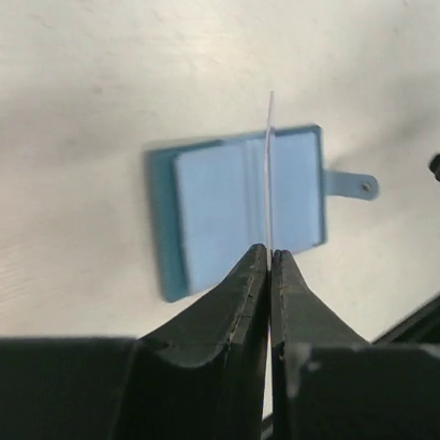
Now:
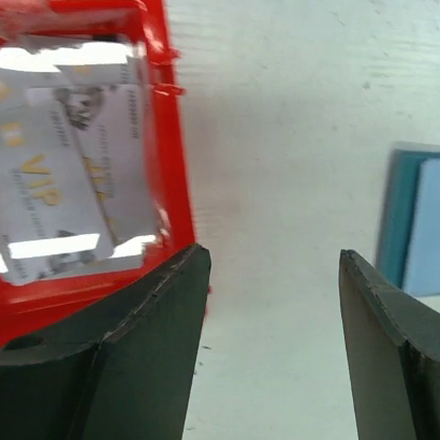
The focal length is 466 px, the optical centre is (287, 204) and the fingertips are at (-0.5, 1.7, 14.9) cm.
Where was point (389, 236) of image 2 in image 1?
[162, 238]
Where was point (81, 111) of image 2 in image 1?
out of view
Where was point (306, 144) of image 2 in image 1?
[41, 165]
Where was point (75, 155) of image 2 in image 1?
out of view
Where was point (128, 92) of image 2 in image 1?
out of view
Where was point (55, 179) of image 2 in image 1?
out of view
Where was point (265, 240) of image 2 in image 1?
[22, 280]
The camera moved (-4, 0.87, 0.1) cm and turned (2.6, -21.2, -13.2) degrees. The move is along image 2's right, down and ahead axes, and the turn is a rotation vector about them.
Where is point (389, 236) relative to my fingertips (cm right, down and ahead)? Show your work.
Same point in image 1: (162, 238)
Lens distortion: small
Corrected for the turn = (162, 238) rotated by (-2.6, 21.2, 13.2) degrees = (329, 249)
Parallax in x = 329 - 389 = -60 px
Pixels from centre = 329 - 287 = 42 px
Depth = (focal length * move right - pixels from centre * move ahead) / parallax = (466 * (-4) - 42 * 0.1) / (-60) = (-1864 - 4.2) / (-60) = -1868.2 / (-60) = 31.1 cm
Right of the camera = (x - centre x) * depth / focal length = (389 - 287) * 31.1 / 466 = 6.8 cm
Down from the camera = (y - centre y) * depth / focal length = (236 - 204) * 31.1 / 466 = 2.1 cm
Offset = (right, down, depth) - fingertips = (6.8, 2.1, 31.1) - (-0.5, 1.7, 14.9) = (7.3, 0.4, 16.2) cm
Would closing now pinch that exact spot? no
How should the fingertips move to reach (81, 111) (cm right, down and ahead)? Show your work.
Same point in image 1: out of view, so can't triangulate
Estimated depth ~ 23.5 cm
Right of the camera = (x - centre x) * depth / focal length = (81 - 287) * 23.5 / 466 = -10.4 cm
Down from the camera = (y - centre y) * depth / focal length = (111 - 204) * 23.5 / 466 = -4.7 cm
Offset = (right, down, depth) - fingertips = (-10.4, -4.7, 23.5) - (-0.5, 1.7, 14.9) = (-9.9, -6.4, 8.6) cm
Would closing now pinch that exact spot? no
